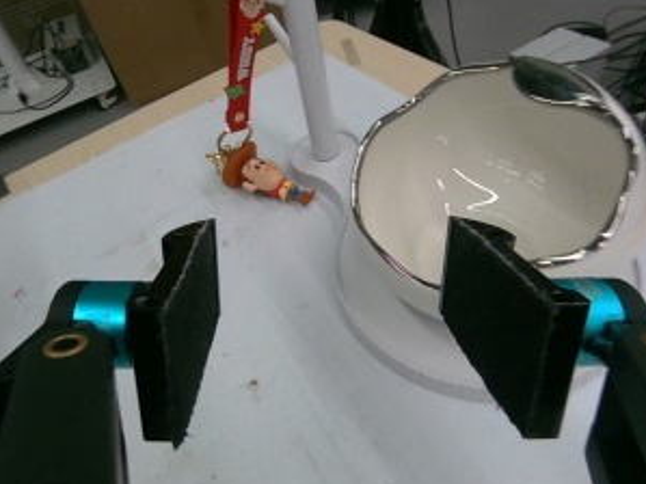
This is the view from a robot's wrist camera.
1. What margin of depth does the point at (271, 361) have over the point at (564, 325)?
20.2 cm
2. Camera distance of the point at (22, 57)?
186.4 cm
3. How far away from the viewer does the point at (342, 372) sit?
26.3 cm
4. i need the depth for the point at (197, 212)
36.9 cm
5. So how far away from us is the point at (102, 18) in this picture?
160.8 cm
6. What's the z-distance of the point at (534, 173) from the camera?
26.9 cm
